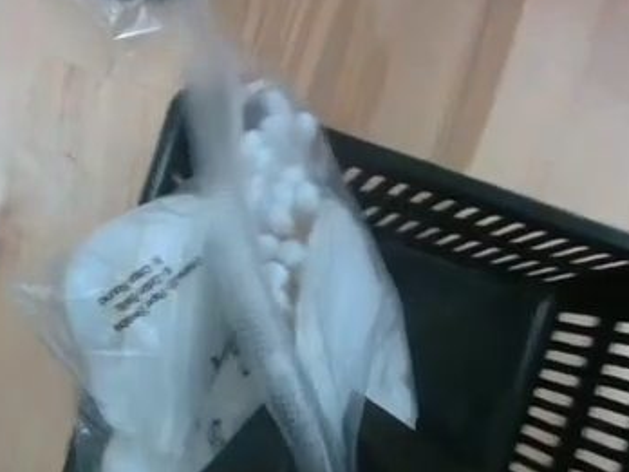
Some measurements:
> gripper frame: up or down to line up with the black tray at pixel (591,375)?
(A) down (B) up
(A)
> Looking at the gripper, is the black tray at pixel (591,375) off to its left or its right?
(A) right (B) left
(A)
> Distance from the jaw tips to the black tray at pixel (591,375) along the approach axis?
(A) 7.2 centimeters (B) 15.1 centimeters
(A)
